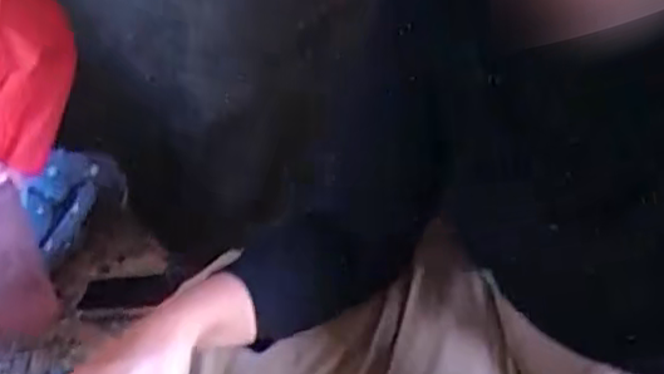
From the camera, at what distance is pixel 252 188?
91.1cm

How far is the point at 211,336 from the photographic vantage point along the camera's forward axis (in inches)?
24.86

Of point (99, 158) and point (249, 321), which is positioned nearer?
point (249, 321)

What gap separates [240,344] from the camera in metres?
0.650

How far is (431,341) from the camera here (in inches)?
28.58

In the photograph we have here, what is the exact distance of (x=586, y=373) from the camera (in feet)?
2.186

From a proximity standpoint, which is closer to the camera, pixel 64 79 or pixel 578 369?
pixel 578 369

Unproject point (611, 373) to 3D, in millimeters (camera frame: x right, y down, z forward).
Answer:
(221, 148, 657)

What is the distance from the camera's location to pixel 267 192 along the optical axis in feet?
2.922

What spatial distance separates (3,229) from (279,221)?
0.308 meters

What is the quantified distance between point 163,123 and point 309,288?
0.947 feet

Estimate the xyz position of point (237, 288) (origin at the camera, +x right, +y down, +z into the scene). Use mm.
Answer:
(-74, 79, 621)

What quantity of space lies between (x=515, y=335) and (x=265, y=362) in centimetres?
21.1

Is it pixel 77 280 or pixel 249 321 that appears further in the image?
pixel 77 280

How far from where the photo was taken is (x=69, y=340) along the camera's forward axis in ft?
2.738

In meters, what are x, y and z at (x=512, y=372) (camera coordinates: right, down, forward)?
(0.153, 0.158, 0.699)

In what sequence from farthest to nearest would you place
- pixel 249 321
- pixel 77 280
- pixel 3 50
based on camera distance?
pixel 77 280 → pixel 3 50 → pixel 249 321

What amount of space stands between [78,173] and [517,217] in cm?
54.2

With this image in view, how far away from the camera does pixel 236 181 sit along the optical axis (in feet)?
3.035

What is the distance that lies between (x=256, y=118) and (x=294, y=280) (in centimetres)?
29.3

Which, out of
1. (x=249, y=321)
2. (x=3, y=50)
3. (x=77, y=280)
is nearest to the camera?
(x=249, y=321)

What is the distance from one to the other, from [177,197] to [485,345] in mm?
458

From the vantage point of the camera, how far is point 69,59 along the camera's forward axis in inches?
38.53
